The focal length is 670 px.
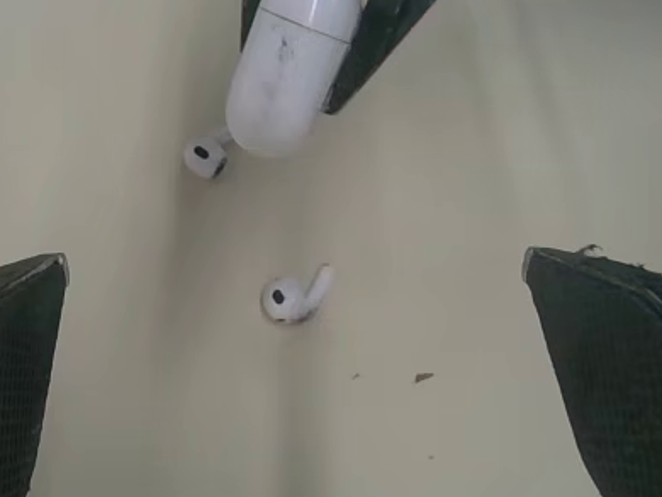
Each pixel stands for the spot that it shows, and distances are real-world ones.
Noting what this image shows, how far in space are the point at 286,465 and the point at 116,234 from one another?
95mm

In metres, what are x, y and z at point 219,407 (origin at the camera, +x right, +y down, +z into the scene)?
(-0.034, 0.048, 0.201)

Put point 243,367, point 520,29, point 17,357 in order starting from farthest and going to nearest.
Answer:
1. point 520,29
2. point 243,367
3. point 17,357

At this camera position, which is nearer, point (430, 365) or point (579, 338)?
point (579, 338)

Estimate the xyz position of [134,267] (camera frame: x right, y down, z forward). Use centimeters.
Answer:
(-6.6, 0.6, 21.9)

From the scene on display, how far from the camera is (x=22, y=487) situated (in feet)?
0.258

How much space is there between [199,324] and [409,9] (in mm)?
121

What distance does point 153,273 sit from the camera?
21.9 cm

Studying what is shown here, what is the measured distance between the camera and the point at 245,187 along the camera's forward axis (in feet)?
0.790

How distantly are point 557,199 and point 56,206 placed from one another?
0.582 ft

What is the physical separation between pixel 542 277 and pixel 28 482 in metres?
0.077

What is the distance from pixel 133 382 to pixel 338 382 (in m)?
0.062

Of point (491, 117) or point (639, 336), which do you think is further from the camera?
point (491, 117)

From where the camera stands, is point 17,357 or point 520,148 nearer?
point 17,357

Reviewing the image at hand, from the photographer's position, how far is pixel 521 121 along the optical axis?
0.266m

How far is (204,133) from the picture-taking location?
241 millimetres

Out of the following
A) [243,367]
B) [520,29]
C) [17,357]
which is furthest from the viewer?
[520,29]

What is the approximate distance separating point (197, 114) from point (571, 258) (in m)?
0.176

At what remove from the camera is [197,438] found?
19.6 centimetres

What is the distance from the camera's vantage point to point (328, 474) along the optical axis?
19.5 centimetres

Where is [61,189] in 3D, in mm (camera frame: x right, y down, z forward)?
(-97, -21, 231)

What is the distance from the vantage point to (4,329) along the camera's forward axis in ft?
0.236

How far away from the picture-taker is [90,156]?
23.9cm
